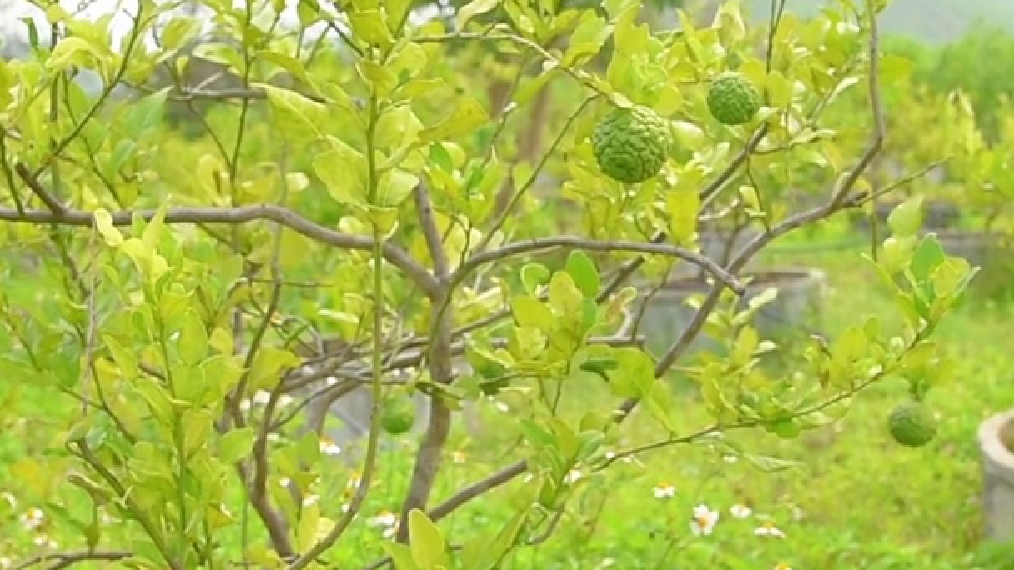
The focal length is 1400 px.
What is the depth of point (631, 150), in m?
1.10
